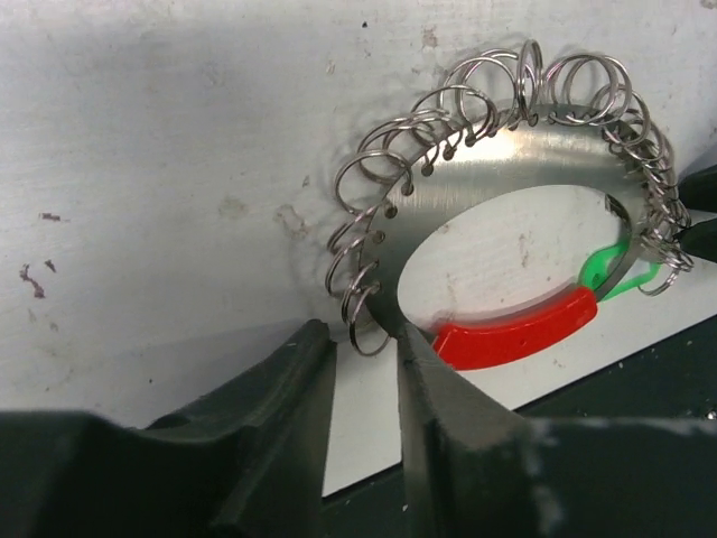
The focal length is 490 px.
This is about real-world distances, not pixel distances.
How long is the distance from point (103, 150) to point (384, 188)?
73 mm

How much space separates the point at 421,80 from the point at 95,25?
0.08 meters

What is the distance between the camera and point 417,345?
11.7 cm

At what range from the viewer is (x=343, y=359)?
0.525 ft

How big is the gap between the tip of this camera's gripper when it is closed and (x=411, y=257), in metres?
0.03

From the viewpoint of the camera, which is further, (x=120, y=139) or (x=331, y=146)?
(x=331, y=146)

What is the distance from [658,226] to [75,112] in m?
0.21

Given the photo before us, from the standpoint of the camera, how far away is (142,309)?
126mm

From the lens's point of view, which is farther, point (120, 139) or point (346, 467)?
point (346, 467)

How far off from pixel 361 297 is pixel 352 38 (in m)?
0.07

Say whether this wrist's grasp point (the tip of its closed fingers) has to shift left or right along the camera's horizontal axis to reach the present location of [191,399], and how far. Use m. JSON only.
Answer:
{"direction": "left", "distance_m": 0.049}

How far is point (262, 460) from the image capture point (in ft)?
0.23

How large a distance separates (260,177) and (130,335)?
0.05 m

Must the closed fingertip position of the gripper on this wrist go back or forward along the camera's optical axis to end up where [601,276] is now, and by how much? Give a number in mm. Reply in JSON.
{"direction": "forward", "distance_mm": 51}

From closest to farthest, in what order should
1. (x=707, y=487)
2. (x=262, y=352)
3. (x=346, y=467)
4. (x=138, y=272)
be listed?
(x=707, y=487)
(x=138, y=272)
(x=262, y=352)
(x=346, y=467)

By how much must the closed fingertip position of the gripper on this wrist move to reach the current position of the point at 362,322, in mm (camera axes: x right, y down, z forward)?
(0, -1, 8)

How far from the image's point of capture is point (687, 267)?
219mm

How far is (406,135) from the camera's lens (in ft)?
0.46

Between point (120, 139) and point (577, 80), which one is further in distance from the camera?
point (577, 80)

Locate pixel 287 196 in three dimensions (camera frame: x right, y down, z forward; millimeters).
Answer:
(-19, -19, 132)

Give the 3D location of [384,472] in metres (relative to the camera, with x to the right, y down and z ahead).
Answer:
(0.011, 0.081, 0.191)

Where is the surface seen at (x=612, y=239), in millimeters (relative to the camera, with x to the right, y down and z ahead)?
(106, -12, 197)

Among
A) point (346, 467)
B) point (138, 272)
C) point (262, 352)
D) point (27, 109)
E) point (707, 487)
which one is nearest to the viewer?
point (707, 487)

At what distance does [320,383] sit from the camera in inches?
4.88

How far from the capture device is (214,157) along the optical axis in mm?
120

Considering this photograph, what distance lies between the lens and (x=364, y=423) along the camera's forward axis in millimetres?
175
